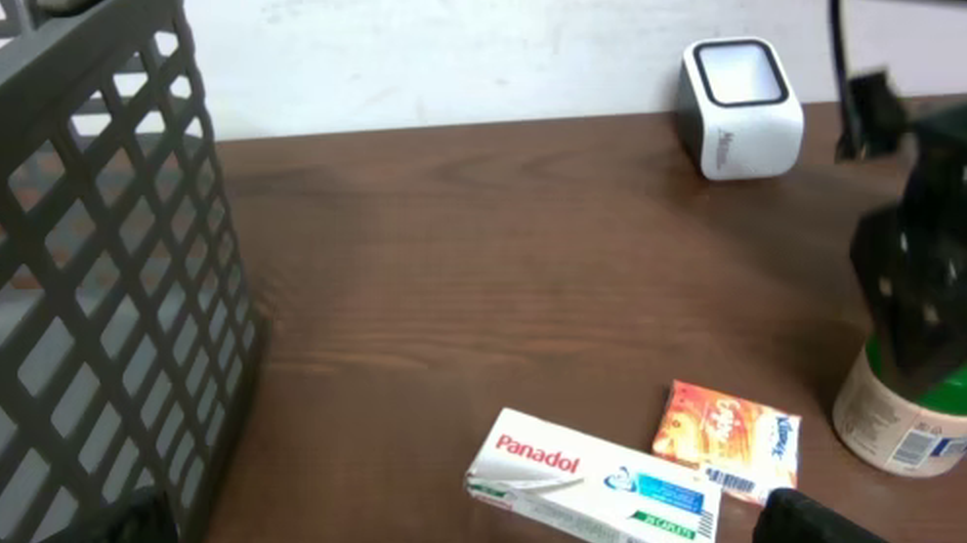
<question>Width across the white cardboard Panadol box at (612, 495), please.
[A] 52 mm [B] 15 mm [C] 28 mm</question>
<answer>A</answer>
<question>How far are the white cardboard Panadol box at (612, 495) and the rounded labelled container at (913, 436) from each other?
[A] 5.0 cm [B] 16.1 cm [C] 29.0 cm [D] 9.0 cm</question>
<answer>B</answer>
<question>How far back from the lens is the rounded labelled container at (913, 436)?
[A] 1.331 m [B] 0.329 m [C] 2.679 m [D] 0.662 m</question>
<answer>B</answer>
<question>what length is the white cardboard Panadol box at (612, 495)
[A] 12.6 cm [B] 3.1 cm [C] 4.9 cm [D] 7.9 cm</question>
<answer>A</answer>
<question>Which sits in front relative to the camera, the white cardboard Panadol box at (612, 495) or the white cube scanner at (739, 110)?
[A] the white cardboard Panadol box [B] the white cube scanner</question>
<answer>A</answer>
